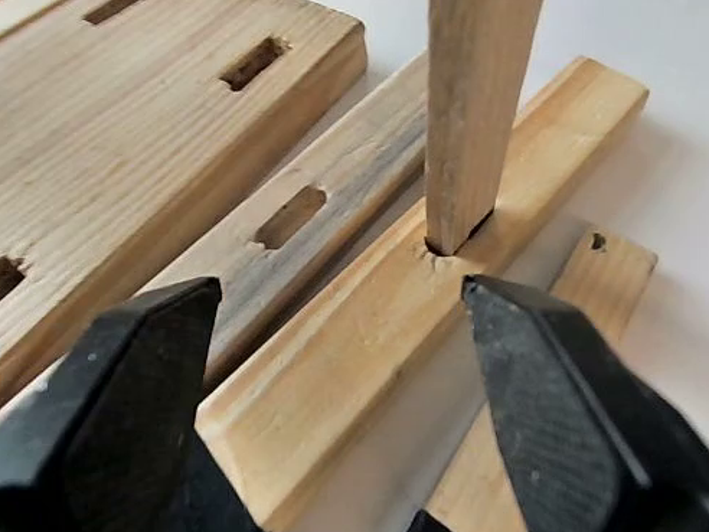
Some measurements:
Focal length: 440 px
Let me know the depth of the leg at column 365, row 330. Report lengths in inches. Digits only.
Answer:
4.8
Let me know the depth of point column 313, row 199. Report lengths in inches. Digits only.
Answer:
5.9
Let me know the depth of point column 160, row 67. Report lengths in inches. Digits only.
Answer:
7.0
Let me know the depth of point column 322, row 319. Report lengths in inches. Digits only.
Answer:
4.9
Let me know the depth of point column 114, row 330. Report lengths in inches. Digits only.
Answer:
2.7
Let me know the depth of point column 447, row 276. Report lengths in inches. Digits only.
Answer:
5.1
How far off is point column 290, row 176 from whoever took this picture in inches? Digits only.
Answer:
6.1
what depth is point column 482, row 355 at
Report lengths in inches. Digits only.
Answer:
3.5
